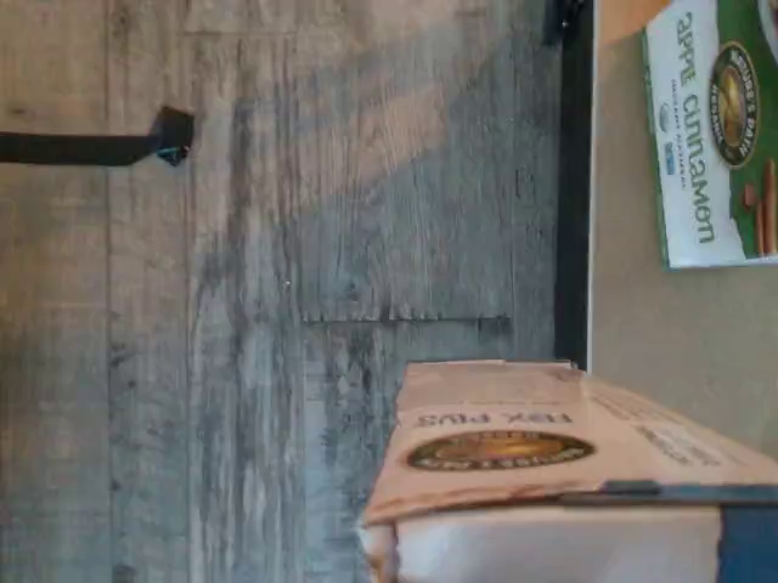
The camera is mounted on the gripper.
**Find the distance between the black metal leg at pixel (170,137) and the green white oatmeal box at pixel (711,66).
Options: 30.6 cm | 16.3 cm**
30.6 cm

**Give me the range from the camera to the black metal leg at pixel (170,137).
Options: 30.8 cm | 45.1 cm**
45.1 cm

